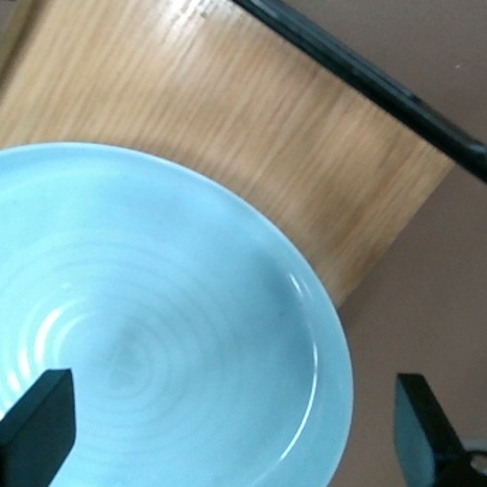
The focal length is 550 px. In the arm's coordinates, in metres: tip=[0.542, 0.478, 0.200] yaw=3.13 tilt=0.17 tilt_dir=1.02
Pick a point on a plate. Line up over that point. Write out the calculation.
Plate: at (105, 263)
Spot straight below the gripper: (254, 323)
Offset right in the picture ≈ -0.053 m
Offset up in the picture ≈ 0.024 m
Picture right, in the arm's axes = (cos(yaw), sin(yaw)) = (cos(3.13), sin(3.13)) = (-1.000, 0.012)
Picture up, in the arm's axes = (-sin(yaw), cos(yaw)) = (-0.012, -1.000)
Move = offset right × picture right + offset up × picture up = -0.053 × (-1.000, 0.012) + 0.024 × (-0.012, -1.000) = (0.053, -0.025) m
New position = tip + move = (0.542, 0.478) + (0.053, -0.025) = (0.595, 0.453) m
Length of the move = √(0.053² + (-0.025)²) = 0.059 m
Lined up to begin with (within 0.02 m)? 0.059 ≥ 0.02, so no
